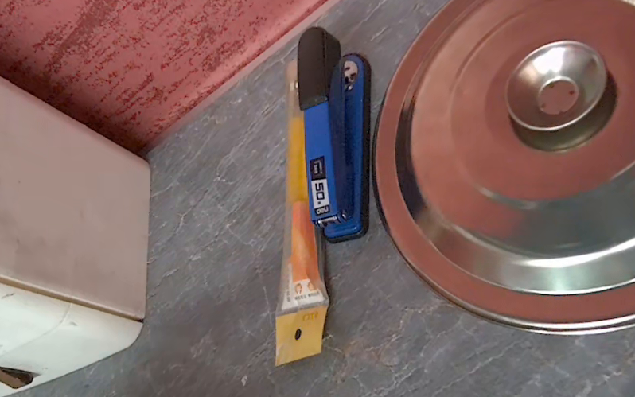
What's the depth to the point at (317, 197), in cm? Answer in JSON. -> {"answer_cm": 38.5}
depth of the point at (427, 220)
(Unit: cm) Answer in JSON. -> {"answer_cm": 36.2}
Camera-to-point at (393, 254) range, in cm? Answer in JSON. -> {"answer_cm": 37.7}
